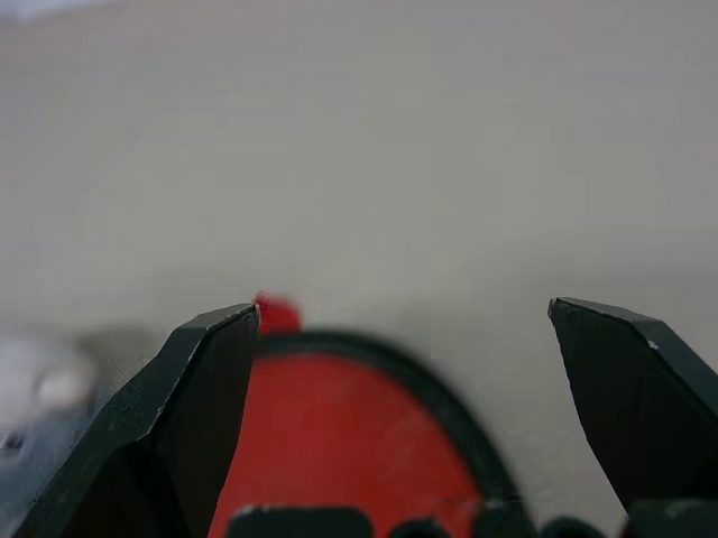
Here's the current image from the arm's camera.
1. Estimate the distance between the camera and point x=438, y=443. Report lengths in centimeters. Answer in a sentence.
It's about 14.4 cm away.
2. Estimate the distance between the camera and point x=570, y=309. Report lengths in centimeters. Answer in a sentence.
It's about 9.4 cm away.
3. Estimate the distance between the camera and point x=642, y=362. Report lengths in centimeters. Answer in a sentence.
It's about 7.1 cm away.
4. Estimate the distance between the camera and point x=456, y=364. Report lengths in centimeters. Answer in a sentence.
It's about 15.4 cm away.
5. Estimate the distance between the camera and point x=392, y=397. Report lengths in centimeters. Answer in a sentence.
It's about 15.7 cm away.
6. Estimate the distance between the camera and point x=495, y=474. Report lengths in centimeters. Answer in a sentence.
It's about 13.4 cm away.
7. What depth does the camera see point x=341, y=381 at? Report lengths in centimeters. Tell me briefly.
Around 16.4 cm.
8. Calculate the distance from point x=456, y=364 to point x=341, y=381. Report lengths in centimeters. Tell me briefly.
roughly 4.2 cm
